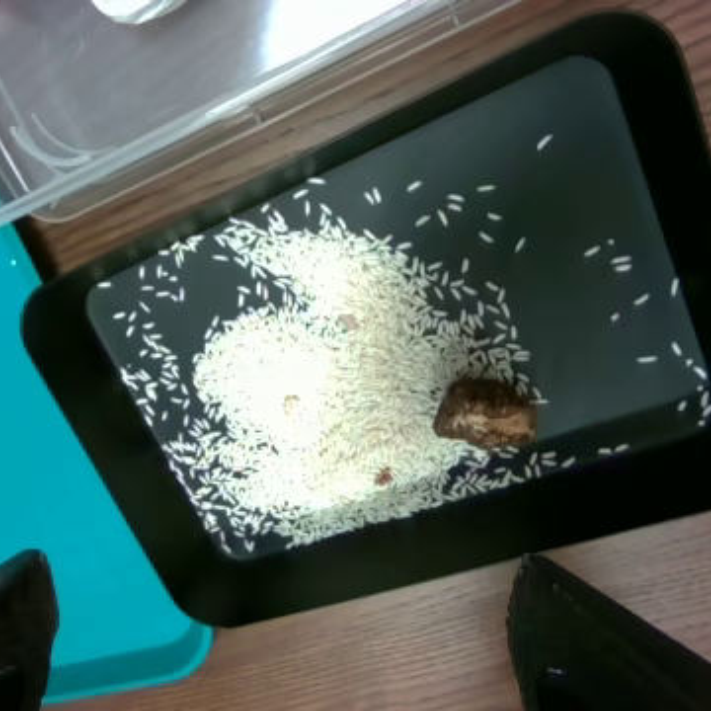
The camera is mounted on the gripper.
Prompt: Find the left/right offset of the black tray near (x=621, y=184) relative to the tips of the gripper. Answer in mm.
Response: right by 132 mm

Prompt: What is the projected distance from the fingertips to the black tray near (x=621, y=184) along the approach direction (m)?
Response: 0.182 m

